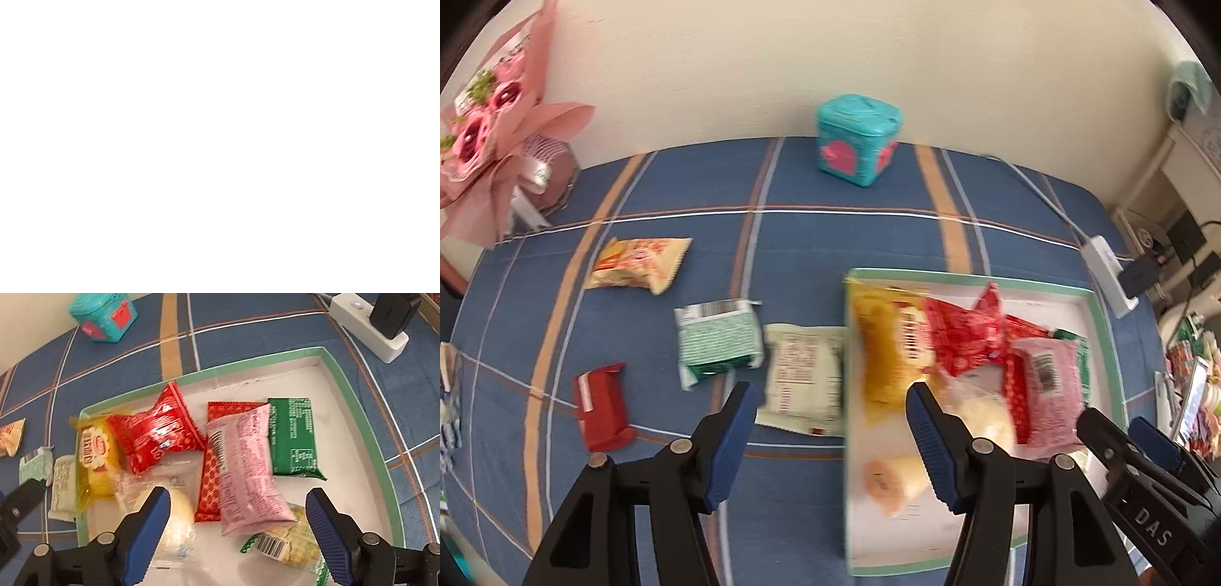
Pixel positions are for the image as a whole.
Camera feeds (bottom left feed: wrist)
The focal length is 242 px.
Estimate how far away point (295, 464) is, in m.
0.194
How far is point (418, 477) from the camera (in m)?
0.195
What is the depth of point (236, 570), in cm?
18.4
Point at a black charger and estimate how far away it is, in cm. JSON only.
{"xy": [373, 323], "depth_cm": 24.5}
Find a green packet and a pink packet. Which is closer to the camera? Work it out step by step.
Green packet: at (292, 436), depth ≈ 20.3 cm
Pink packet: at (245, 468), depth ≈ 16.8 cm
Compare the depths: 16.8 < 20.3
Closer: pink packet
